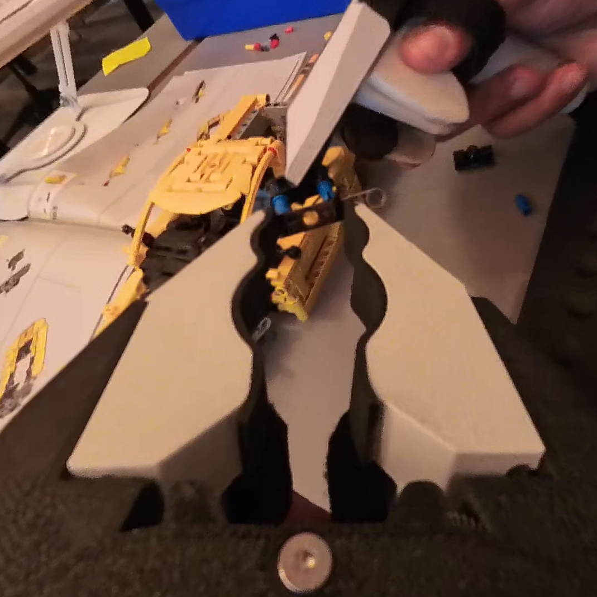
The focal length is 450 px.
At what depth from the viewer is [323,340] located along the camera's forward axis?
0.801ft

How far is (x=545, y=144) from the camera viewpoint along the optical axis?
0.865 ft

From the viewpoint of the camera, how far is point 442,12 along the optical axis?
14.6 centimetres

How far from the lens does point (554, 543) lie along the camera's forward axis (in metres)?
0.058

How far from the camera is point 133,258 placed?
26.8 centimetres

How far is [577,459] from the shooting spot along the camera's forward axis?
66mm

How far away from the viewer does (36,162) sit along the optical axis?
50.6 cm

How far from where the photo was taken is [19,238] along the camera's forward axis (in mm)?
370
